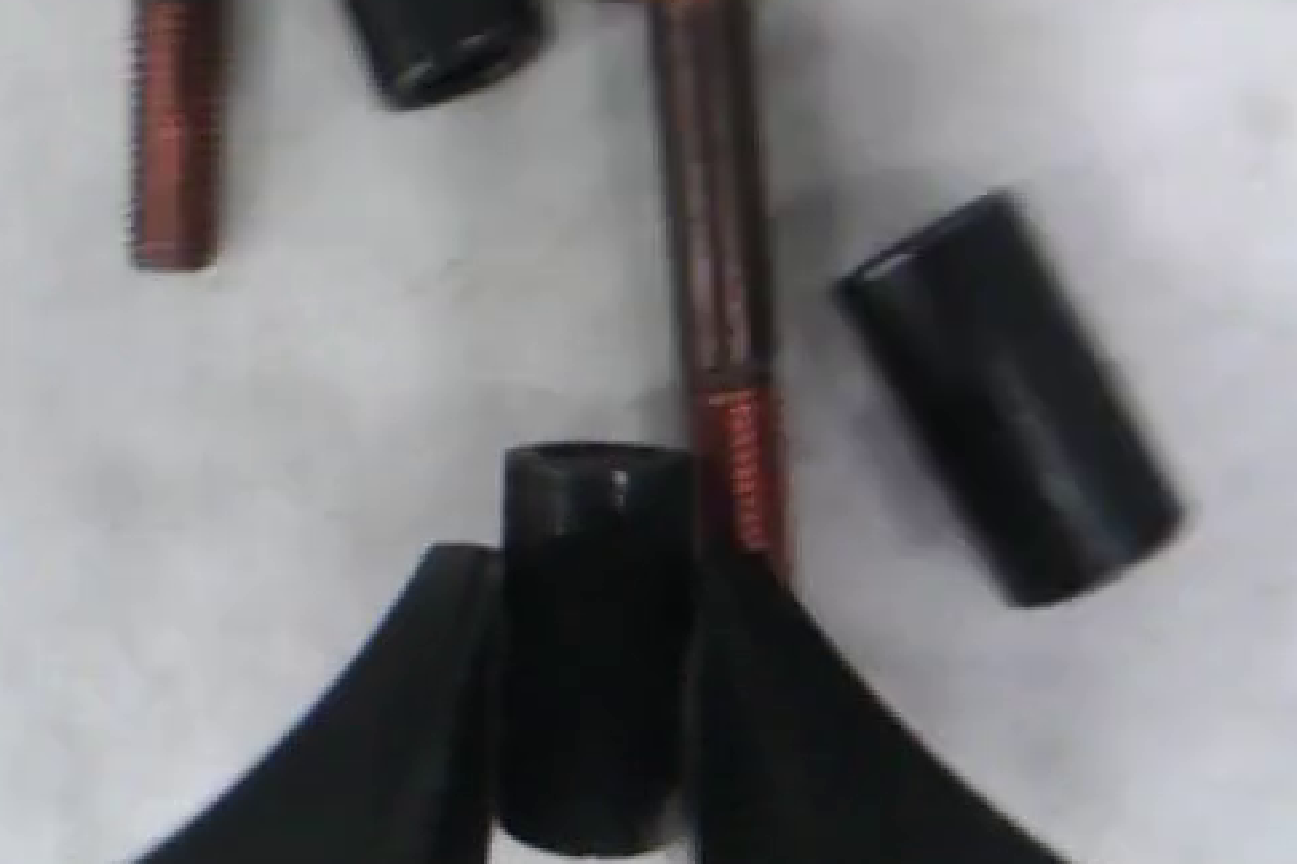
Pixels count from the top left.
Estimate the distance between the camera and the gripped sleeve seen at column 595, row 640. In millimeters, please.
Close to 112 mm.
Estimate the distance between the camera and the loose sleeve seen at column 1009, row 399. In millimeters, please.
Close to 118 mm.
Estimate the distance between the camera and the rusty bolt seen at column 712, row 215. In millimeters, please.
Close to 128 mm.
Estimate the actual length of the loose sleeve seen at column 1009, row 399. In millimeters, please.
35 mm or so.
will need to grip the loose sleeve seen at column 1009, row 399, how wide is it
In millimeters, please.
Probably around 18 mm.
